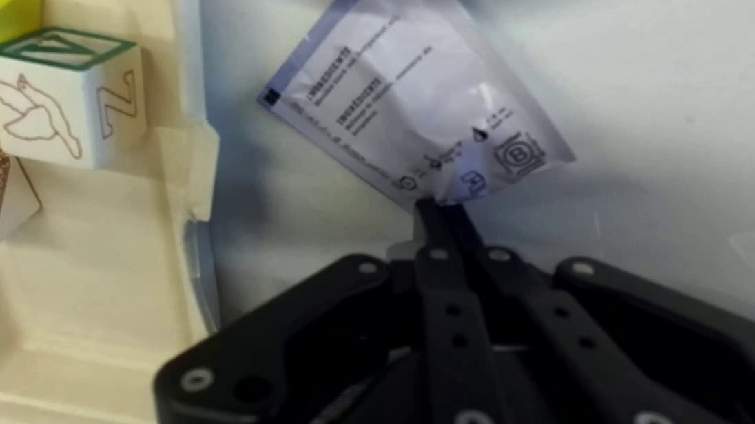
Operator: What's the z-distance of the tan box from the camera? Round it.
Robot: 0.22 m.
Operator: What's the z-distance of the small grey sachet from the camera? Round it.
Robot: 0.15 m.
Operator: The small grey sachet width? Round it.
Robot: 0.08 m.
